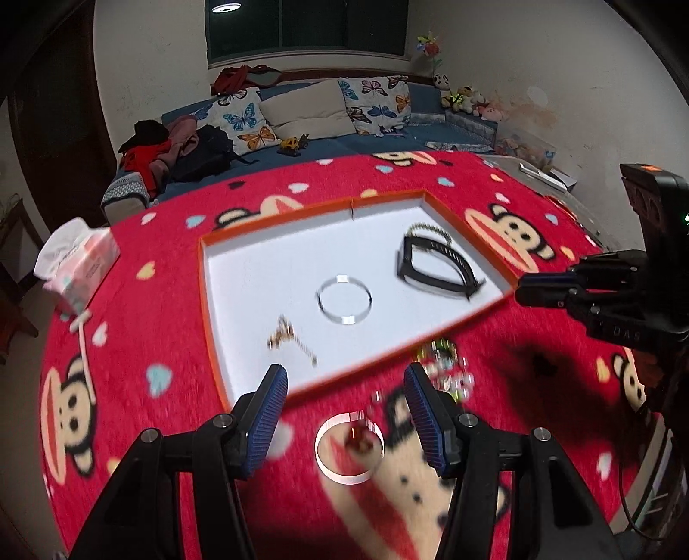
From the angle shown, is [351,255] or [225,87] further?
[225,87]

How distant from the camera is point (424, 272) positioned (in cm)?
27.7

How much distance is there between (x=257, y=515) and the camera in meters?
0.131

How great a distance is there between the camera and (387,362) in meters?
0.200

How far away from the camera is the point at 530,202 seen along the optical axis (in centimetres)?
41.1

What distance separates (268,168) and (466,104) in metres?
1.758

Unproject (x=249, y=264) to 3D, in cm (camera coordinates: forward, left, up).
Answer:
(26.8, 10.3, 3.8)

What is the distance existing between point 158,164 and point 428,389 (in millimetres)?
1418

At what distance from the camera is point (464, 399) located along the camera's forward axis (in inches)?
7.17

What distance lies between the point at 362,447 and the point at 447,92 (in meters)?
2.674

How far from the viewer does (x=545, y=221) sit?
375 mm

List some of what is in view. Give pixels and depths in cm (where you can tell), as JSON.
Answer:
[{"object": "black bag", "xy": [206, 150], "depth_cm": 105.9}, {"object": "red cloth", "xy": [172, 301], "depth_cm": 24.0}, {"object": "blue sofa", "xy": [336, 142], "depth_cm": 139.1}, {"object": "tissue pack", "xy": [79, 262]}, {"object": "clear bangle", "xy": [344, 299]}, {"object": "dark window", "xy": [310, 26]}]

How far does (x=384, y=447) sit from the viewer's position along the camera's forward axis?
0.168 metres

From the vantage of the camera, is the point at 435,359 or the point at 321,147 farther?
the point at 321,147

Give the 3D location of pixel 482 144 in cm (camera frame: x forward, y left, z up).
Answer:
(159.9, -107.1, 121.4)

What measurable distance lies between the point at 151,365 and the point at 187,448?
0.185 metres

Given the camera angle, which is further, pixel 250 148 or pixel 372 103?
pixel 372 103

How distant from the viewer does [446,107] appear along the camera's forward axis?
174.3cm
